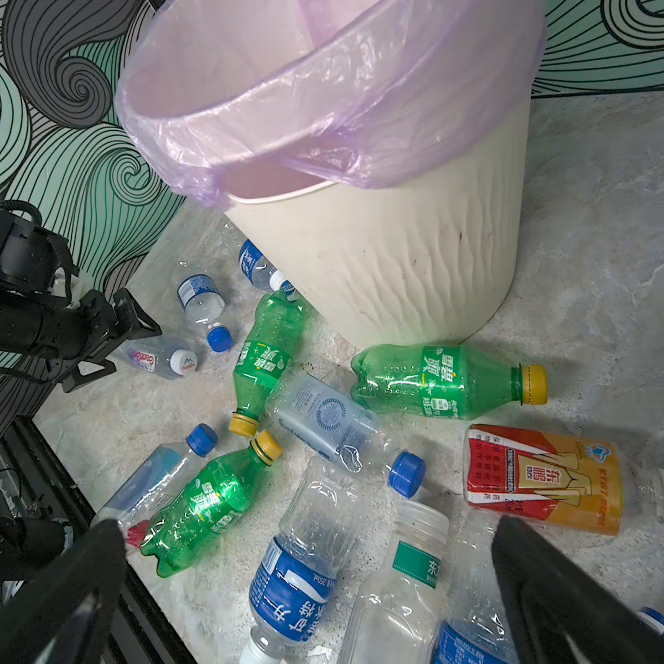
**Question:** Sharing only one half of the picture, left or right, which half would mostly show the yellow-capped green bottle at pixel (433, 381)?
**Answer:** right

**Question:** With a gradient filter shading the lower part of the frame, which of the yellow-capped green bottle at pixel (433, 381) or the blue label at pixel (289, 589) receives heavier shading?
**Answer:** the blue label

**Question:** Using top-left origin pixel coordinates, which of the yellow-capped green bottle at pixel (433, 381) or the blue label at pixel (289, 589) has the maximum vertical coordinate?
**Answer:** the blue label

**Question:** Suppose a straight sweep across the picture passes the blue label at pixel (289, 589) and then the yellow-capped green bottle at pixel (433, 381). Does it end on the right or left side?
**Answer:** right

